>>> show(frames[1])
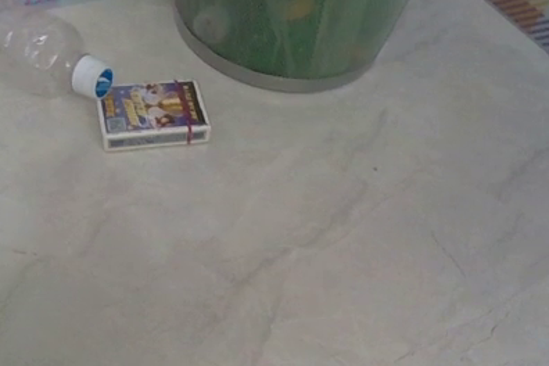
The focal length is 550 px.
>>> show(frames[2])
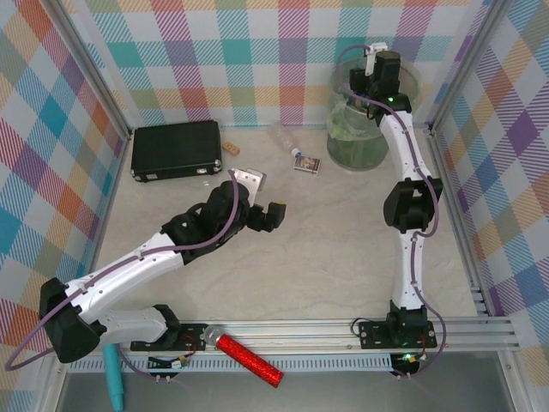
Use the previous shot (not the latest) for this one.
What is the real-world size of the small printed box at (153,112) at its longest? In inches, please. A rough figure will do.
3 in.
